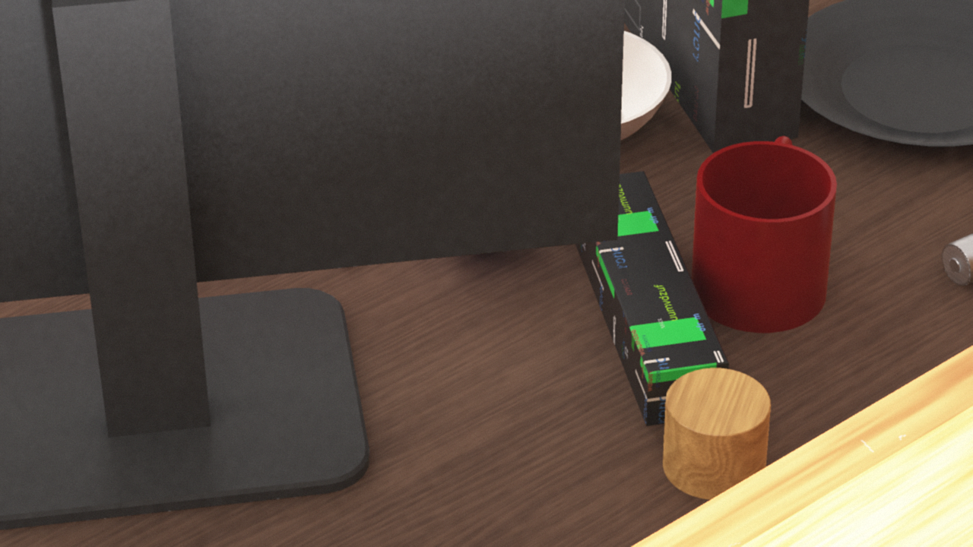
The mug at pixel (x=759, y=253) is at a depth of 4.6ft.
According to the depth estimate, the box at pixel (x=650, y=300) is 4.6ft from the camera.
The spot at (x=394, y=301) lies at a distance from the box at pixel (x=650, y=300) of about 0.5ft.
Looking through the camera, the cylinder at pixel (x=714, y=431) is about 4.3ft away.
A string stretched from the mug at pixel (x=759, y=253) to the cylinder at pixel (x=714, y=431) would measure 0.5ft.
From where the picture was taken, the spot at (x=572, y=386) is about 4.6ft away.
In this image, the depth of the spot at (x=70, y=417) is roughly 4.5ft.
